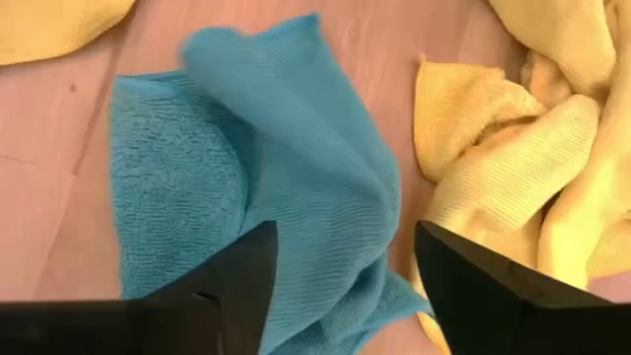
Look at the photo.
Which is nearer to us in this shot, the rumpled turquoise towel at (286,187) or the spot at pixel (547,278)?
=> the spot at pixel (547,278)
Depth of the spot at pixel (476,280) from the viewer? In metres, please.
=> 0.071 m
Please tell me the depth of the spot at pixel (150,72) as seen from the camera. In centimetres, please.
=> 16.8 cm
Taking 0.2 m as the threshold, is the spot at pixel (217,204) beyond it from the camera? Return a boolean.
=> false
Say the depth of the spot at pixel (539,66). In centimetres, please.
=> 19.4 cm
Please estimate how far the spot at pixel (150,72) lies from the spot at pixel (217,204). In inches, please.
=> 3.1 in
